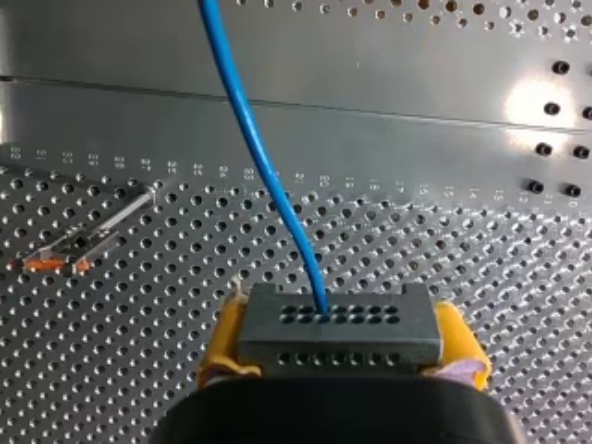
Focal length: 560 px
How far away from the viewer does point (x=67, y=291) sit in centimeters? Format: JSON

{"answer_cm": 47.9}

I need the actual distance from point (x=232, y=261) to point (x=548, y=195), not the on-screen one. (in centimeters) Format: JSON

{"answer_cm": 26.2}

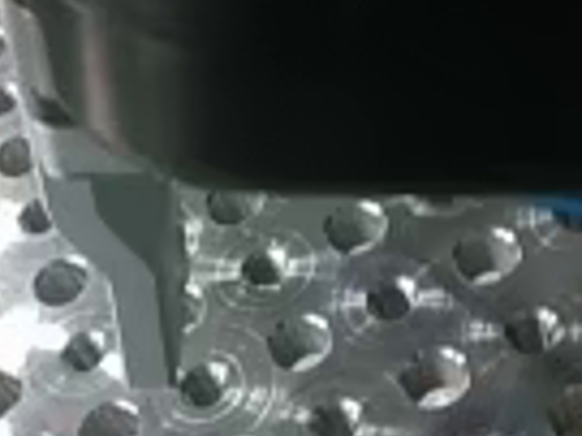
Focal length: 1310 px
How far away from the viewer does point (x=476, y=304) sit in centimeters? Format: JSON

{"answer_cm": 17.5}

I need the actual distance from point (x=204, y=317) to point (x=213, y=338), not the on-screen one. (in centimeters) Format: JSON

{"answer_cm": 0.4}

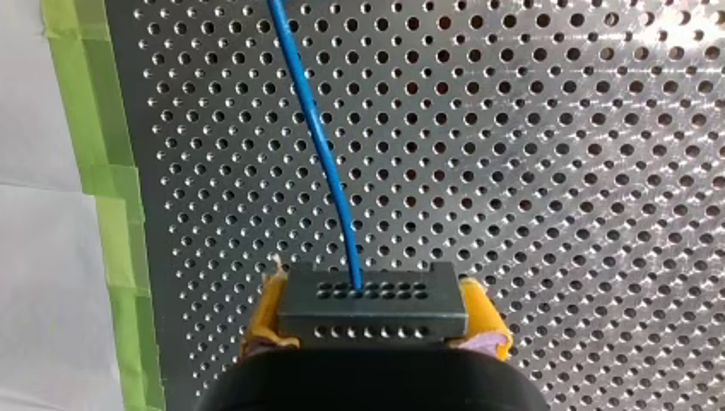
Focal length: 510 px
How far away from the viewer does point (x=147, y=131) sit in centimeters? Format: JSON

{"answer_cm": 38.9}

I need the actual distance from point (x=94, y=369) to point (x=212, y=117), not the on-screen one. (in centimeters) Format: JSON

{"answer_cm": 28.2}

